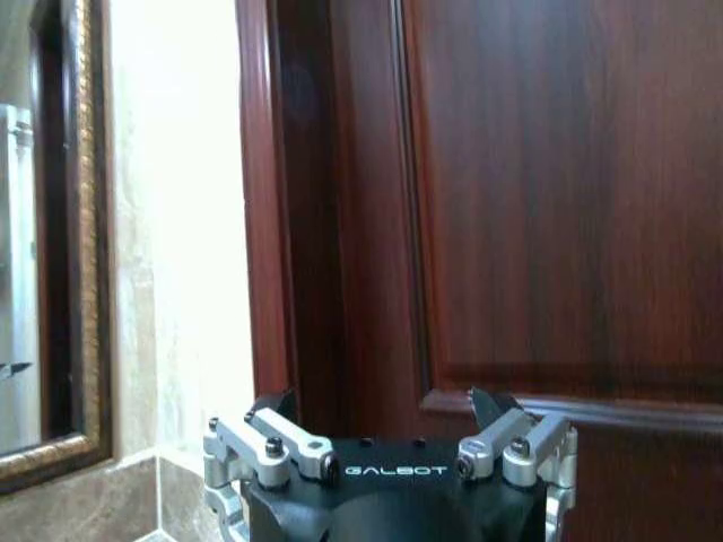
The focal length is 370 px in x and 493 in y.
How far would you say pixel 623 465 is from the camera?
33.5 centimetres

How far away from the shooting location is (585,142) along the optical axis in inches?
14.02

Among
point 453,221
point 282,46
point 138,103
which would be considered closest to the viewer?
point 453,221

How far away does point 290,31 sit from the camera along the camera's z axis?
517 millimetres

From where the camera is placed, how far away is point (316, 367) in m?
0.504

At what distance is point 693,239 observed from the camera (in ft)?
1.004

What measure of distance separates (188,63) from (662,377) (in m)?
0.834

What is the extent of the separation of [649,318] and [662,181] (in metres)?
0.092

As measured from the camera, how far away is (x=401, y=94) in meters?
0.492

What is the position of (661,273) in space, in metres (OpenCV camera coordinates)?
(0.260, -0.003, 0.319)

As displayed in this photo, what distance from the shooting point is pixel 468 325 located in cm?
43.3

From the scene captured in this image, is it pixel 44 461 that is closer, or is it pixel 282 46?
pixel 282 46

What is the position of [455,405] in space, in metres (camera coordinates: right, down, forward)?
(0.109, 0.115, 0.440)

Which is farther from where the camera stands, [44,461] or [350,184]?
[44,461]

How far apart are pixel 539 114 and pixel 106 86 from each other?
0.797m

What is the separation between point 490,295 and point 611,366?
0.125m

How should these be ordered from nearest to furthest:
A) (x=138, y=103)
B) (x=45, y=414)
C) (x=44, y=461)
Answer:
(x=44, y=461), (x=138, y=103), (x=45, y=414)

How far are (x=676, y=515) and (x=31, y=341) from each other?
223.2 cm

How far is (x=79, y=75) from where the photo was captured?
688 mm

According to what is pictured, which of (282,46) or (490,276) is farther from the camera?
(282,46)

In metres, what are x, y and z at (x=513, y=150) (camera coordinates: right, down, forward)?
(0.163, -0.105, 0.400)

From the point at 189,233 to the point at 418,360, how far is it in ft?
1.612

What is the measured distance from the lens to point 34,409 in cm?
160.7
